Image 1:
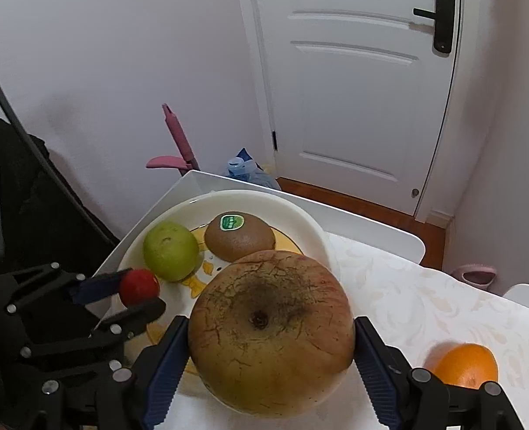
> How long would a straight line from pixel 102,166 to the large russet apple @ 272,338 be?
28.9 inches
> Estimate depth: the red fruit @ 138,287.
6.8 inches
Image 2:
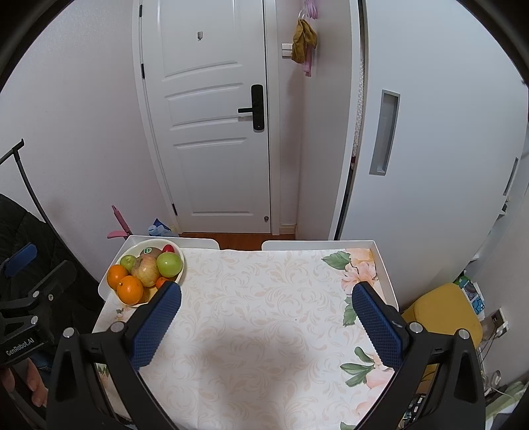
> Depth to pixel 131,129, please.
36.2 inches
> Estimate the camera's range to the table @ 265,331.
13.0 inches
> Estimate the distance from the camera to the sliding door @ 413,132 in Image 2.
13.1 inches
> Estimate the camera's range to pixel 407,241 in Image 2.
21.7 inches
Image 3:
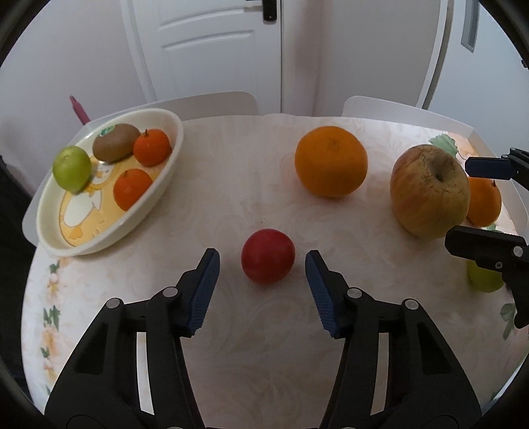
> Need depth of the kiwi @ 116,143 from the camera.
6.7 inches
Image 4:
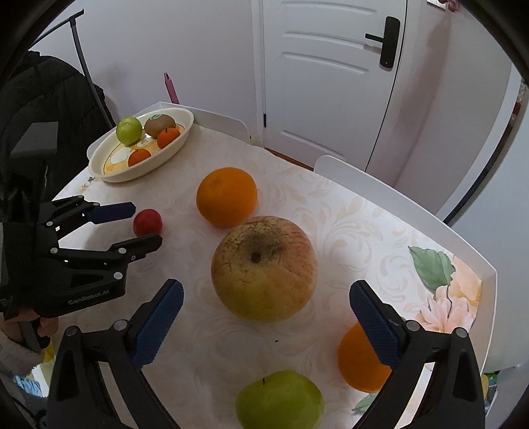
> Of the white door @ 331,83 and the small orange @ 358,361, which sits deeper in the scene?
the white door
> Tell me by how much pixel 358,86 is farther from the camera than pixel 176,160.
18.5 inches
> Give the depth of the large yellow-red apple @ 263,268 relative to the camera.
4.3 inches
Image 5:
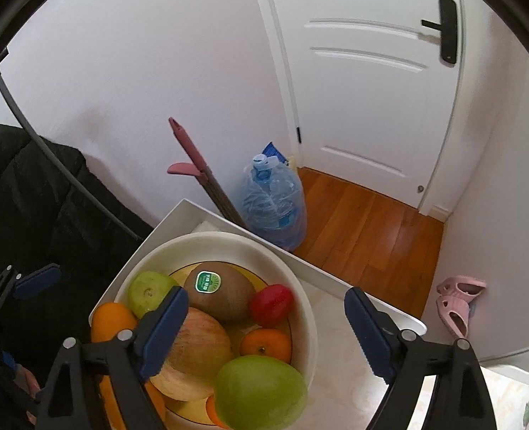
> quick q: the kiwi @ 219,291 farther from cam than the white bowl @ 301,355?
yes
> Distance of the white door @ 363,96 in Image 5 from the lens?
30.0 inches
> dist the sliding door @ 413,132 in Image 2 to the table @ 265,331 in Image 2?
20.5 inches
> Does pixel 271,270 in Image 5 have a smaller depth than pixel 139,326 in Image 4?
no
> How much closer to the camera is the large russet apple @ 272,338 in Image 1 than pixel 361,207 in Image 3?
2.6 inches
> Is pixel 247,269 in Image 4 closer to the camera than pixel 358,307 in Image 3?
no
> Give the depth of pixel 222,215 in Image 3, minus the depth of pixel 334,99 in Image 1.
-33.8 inches
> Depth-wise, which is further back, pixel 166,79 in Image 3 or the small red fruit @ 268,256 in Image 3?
pixel 166,79 in Image 3
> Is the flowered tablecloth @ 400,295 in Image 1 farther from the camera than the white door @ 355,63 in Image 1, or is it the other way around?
the white door
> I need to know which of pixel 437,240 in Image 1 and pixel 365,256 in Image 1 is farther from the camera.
pixel 437,240 in Image 1
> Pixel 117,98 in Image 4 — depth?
20.7 inches
